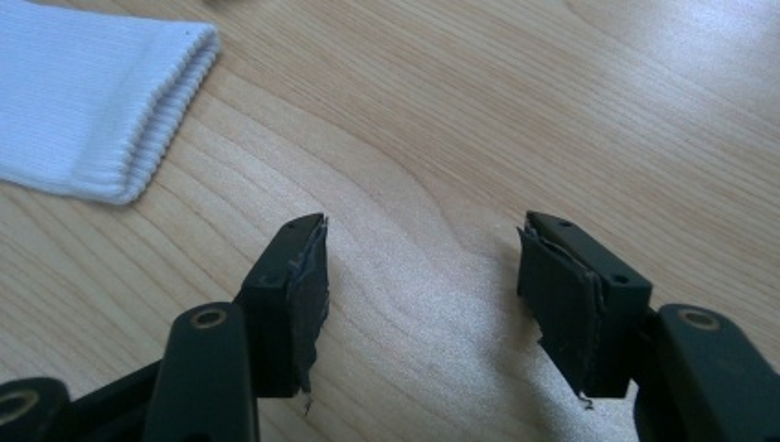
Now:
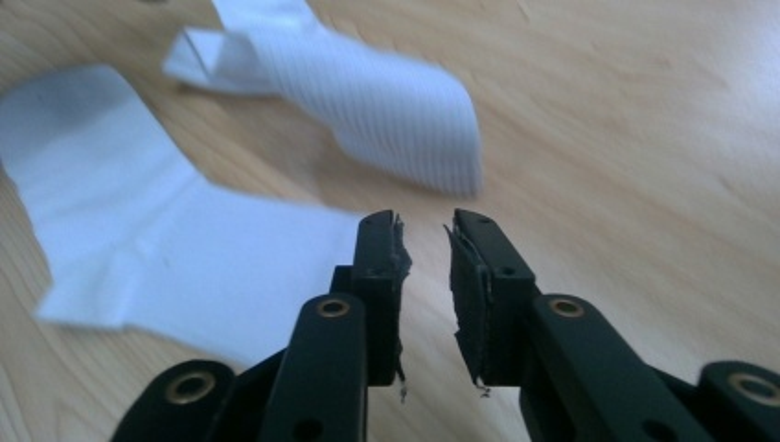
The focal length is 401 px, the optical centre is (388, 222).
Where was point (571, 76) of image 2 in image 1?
out of view
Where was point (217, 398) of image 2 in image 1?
on the gripper
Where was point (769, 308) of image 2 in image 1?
[599, 110]
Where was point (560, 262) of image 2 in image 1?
[405, 75]
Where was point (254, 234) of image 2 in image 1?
[48, 45]
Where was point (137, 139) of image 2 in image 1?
out of view
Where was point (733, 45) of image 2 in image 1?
out of view
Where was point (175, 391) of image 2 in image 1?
on the gripper
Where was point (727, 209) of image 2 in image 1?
[573, 28]
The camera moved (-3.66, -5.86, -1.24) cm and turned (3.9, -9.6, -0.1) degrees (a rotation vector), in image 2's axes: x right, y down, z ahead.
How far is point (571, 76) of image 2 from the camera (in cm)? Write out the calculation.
Match in image 1: out of view, so can't triangulate
Estimated depth ~ 19.6 cm
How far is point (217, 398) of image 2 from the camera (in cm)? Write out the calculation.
Match in image 1: it moves with the camera, so can't triangulate
Estimated depth ~ 5.5 cm
